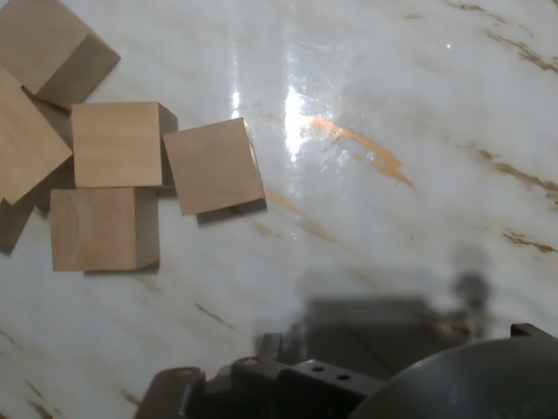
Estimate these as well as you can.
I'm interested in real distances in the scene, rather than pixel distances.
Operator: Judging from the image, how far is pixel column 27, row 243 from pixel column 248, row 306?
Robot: About 0.186 metres
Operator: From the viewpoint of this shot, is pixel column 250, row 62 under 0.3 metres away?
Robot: No
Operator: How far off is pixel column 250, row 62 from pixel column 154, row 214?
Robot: About 0.144 metres
